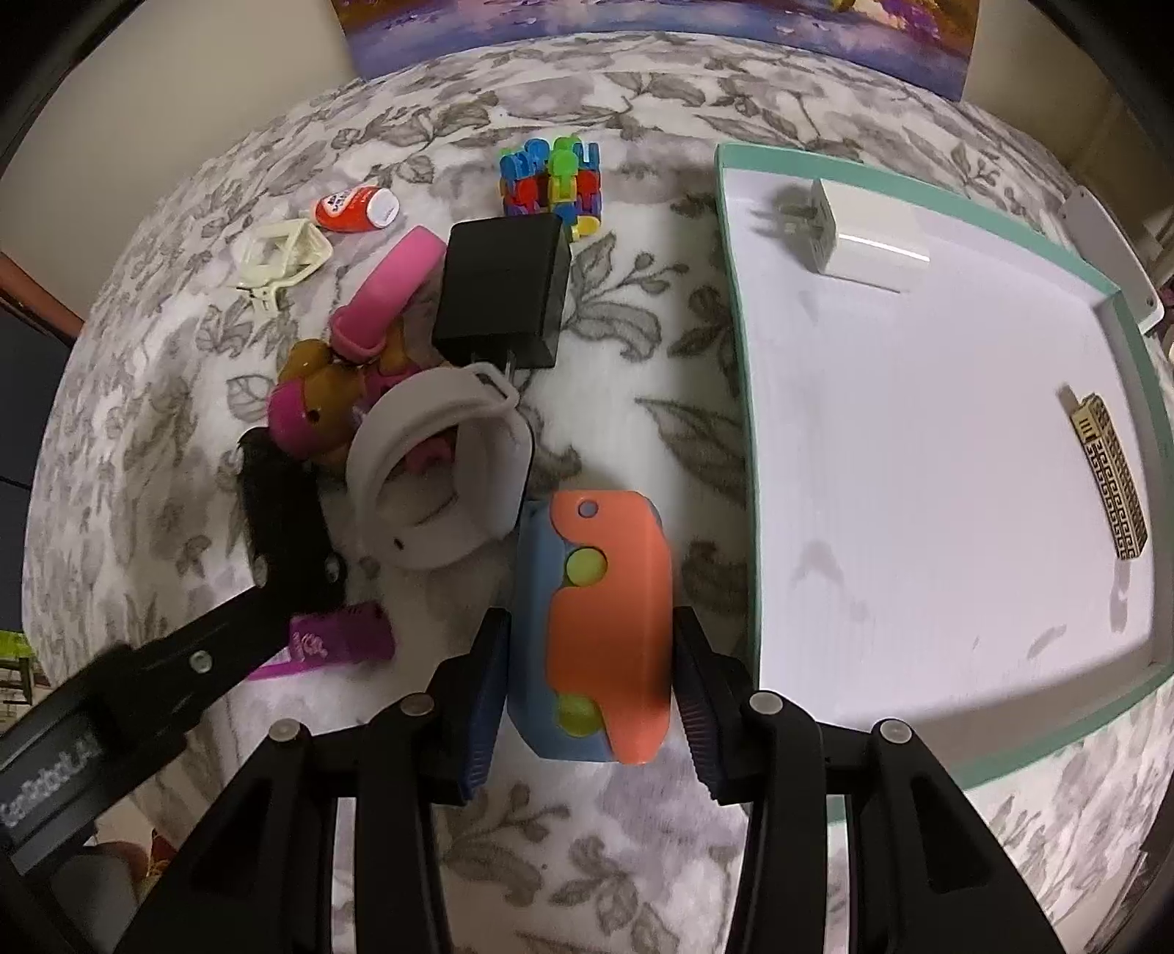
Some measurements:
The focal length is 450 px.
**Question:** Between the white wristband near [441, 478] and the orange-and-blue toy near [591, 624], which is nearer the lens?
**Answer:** orange-and-blue toy

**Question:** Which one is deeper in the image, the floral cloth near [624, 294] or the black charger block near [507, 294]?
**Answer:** floral cloth

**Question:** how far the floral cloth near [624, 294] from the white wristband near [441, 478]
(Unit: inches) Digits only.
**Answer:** 3.7

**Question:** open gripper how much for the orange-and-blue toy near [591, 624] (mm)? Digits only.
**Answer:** 39

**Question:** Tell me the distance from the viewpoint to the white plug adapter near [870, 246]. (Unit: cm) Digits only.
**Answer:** 11.7

